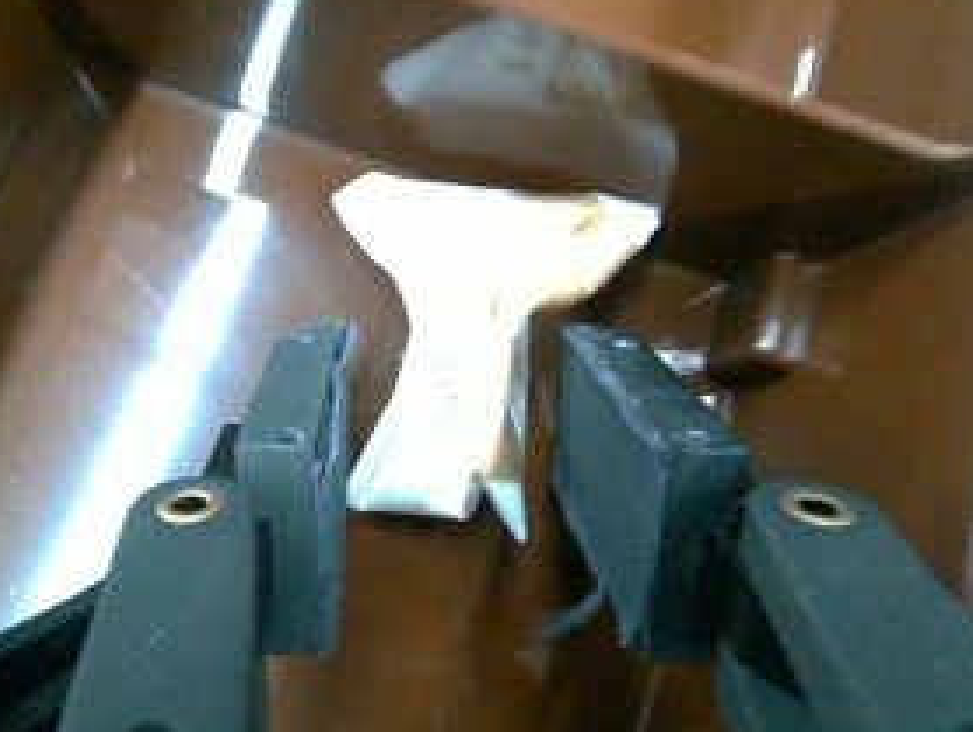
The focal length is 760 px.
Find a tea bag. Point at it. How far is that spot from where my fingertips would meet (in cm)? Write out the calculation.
Where the fingertips would meet: at (453, 394), depth ≈ 11.4 cm
Tea bag: at (495, 253), depth ≈ 9.7 cm
Forward = object depth − fingertip depth = 9.7 − 11.4 = -1.7 cm
Right of the fingertips ≈ 0.4 cm
Down from the fingertips ≈ -1.9 cm
Distance = √(forward² + right² + down²) = √((-1.7)² + 0.4² + (-1.9)²) = 2.6 cm
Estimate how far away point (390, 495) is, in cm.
9.4
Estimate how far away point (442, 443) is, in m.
0.094
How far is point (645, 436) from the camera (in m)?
0.072
